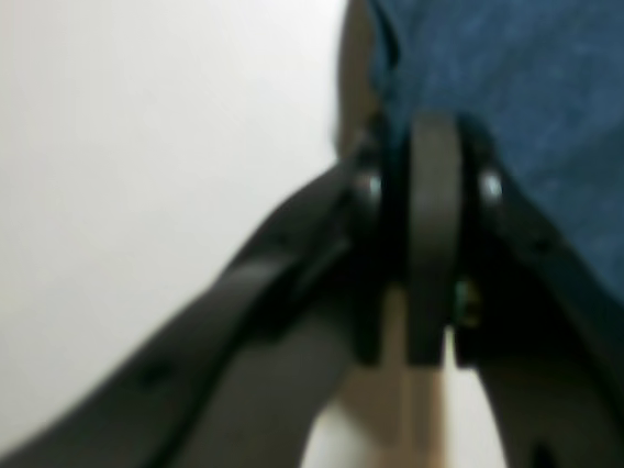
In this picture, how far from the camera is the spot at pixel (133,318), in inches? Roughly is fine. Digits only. 6
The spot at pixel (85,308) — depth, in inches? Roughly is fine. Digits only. 6
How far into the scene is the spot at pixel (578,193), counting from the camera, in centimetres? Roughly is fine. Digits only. 14
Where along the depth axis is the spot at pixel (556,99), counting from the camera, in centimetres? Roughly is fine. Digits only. 13
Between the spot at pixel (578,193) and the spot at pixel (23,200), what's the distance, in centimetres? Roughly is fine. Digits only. 13
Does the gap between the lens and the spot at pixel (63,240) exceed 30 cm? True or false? False
